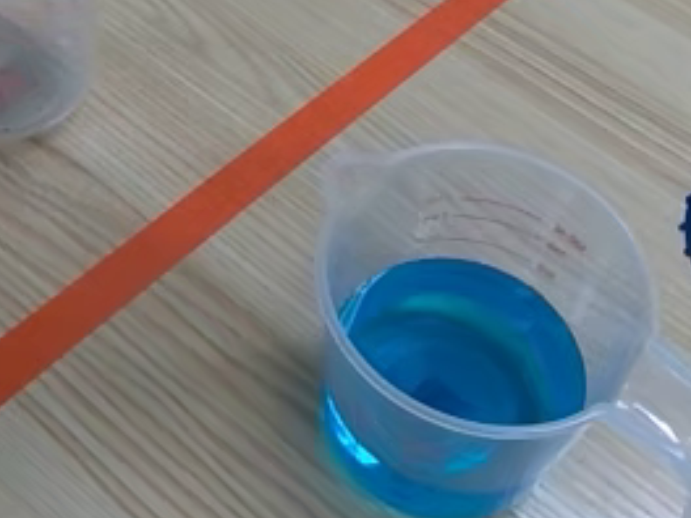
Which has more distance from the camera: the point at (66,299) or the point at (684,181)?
The point at (684,181).
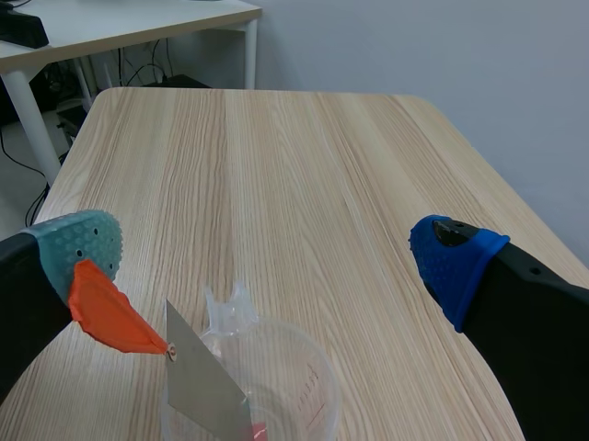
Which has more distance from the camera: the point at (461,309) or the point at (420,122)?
The point at (420,122).
